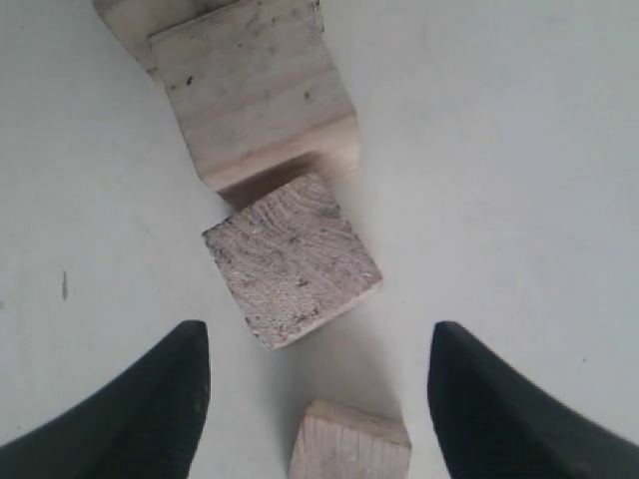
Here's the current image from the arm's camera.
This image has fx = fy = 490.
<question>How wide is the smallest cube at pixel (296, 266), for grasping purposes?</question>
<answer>1.9 inches</answer>
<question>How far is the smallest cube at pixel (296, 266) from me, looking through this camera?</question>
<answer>6.8 inches</answer>
